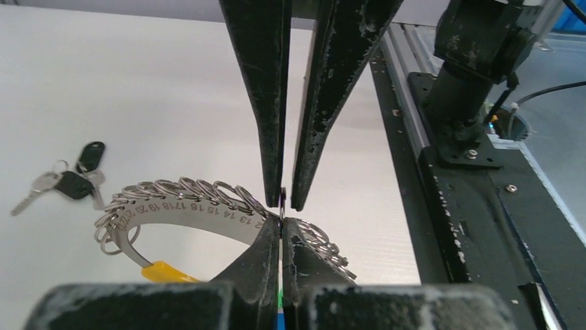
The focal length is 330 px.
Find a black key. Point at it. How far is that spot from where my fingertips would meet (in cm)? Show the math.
Where the fingertips would meet: at (281, 225), depth ≈ 14.9 cm
Black key: at (74, 186), depth ≈ 30.8 cm
Ahead = object depth − fingertip depth = 30.8 − 14.9 = 15.9 cm
Right of the fingertips ≈ -19.7 cm
Down from the fingertips ≈ -1.8 cm
Straight-line distance = √(ahead² + right² + down²) = √(15.9² + (-19.7)² + (-1.8)²) = 25.4 cm
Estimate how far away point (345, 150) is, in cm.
37.7
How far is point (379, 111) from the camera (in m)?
0.434
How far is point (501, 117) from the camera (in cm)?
44.1
